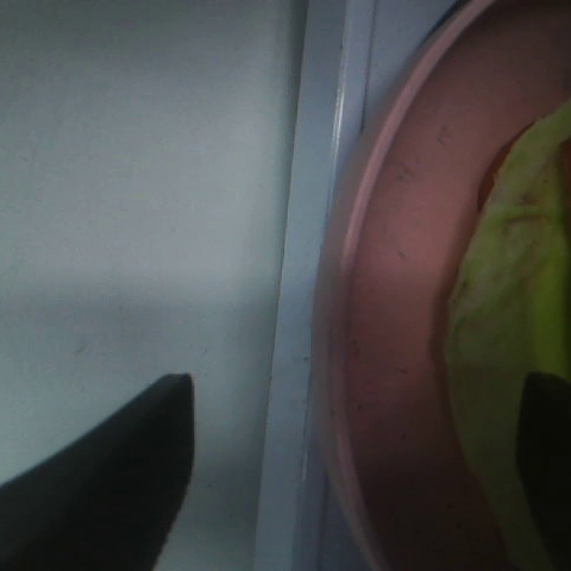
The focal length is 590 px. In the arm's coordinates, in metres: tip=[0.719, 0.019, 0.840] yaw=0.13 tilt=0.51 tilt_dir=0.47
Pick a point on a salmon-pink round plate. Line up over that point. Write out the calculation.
Salmon-pink round plate: pixel (506, 60)
Spot straight below the gripper: (226, 305)
Gap right in the picture ~ 0.055 m
Gap up in the picture ~ 0.075 m
Picture right, in the arm's axes = (cos(yaw), sin(yaw)) = (cos(0.13), sin(0.13)) = (0.992, 0.130)
Picture up, in the arm's axes = (-sin(yaw), cos(yaw)) = (-0.130, 0.992)
Move = gap right * picture right + gap up * picture up = 0.055 * (0.992, 0.130) + 0.075 * (-0.130, 0.992) = (0.045, 0.082) m
New position = tip + move = (0.719, 0.019) + (0.045, 0.082) = (0.764, 0.101) m
Length of the move = sqrt(0.045**2 + 0.082**2) = 0.094 m
Lined up to begin with (within 0.02 m)? 0.094 >= 0.02, so no
